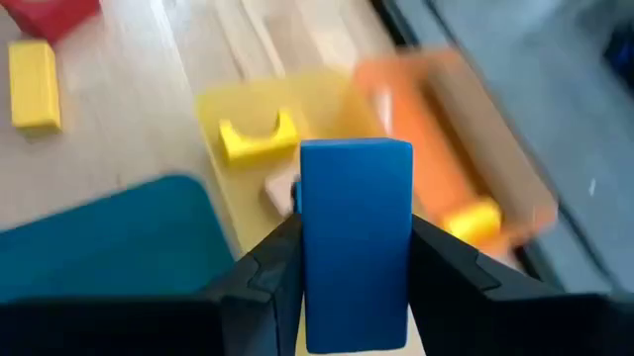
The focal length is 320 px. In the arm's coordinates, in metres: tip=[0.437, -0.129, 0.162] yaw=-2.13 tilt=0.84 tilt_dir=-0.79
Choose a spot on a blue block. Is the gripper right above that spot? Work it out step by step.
Blue block: at (356, 237)
Where the gripper would land: (348, 233)
Offset right in the image: about -0.006 m (as if seen from straight overhead; perspective puts the point's pixel right of the landing spot)
Offset up in the image: about -0.007 m
Image right, in the arm's axes = (cos(yaw), sin(yaw)) = (cos(-2.13), sin(-2.13)) = (-0.531, -0.848)
Image up, in the arm's axes = (-sin(yaw), cos(yaw)) = (0.848, -0.531)
Move = offset right * image right + offset up * image up = -0.006 * (-0.531, -0.848) + (-0.007) * (0.848, -0.531) = (-0.003, 0.009) m
New position = tip + move = (0.437, -0.129) + (-0.003, 0.009) = (0.434, -0.120) m
Distance to move = sqrt((-0.003)^2 + 0.009^2) = 0.009 m
Lined up (within 0.02 m)? 0.009 < 0.02, so yes
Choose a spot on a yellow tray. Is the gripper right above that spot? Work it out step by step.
Yellow tray: at (297, 109)
Where the gripper would land: (348, 233)
Offset right in the image: about 0.004 m
Offset up in the image: about 0.156 m
Image right, in the arm's axes = (cos(yaw), sin(yaw)) = (cos(-2.13), sin(-2.13)) = (-0.531, -0.848)
Image up, in the arm's axes = (-sin(yaw), cos(yaw)) = (0.848, -0.531)
Move = offset right * image right + offset up * image up = 0.004 * (-0.531, -0.848) + 0.156 * (0.848, -0.531) = (0.130, -0.086) m
New position = tip + move = (0.437, -0.129) + (0.130, -0.086) = (0.567, -0.215) m
Distance to move = sqrt(0.130^2 + (-0.086)^2) = 0.156 m
Lined up (within 0.02 m)? 0.156 >= 0.02, so no
